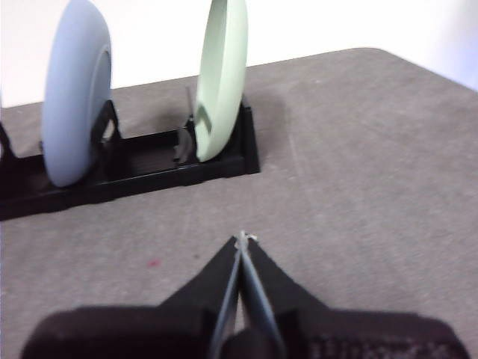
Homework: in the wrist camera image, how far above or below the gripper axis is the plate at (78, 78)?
up by 47 millimeters
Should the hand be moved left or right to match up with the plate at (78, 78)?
left
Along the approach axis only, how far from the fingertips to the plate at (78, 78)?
185 millimeters
